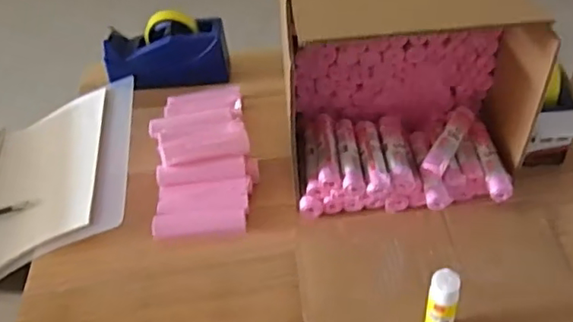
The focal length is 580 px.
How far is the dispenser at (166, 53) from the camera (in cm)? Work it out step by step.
Edges: (103, 58), (228, 49)
Actual size ≈ 20.7 cm
Size in the image = √((228 − 103)² + (58 − 49)²) = 125 px
Depth = focal length × actual size / size in the image = 580 × 20.7 / 125 = 96.0 cm
